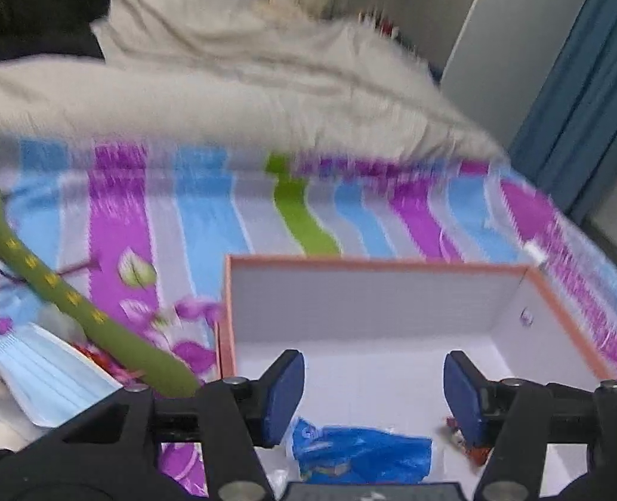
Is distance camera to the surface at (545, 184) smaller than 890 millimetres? Nope.
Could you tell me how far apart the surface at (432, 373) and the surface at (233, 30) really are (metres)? About 0.829 metres.
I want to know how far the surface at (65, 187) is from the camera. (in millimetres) About 521 millimetres.
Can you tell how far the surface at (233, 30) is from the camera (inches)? About 35.8 inches.
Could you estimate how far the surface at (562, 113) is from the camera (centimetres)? About 204.0 centimetres.
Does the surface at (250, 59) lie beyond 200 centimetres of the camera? Nope.
